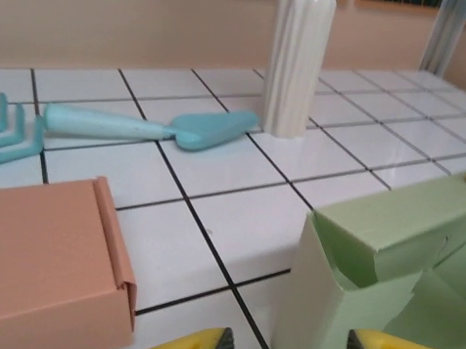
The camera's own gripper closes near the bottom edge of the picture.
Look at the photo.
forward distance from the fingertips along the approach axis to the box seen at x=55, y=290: 7.5 centimetres.
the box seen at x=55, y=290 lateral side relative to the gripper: Left.
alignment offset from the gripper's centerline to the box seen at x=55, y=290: Left by 11.0 centimetres, then down by 4.4 centimetres.
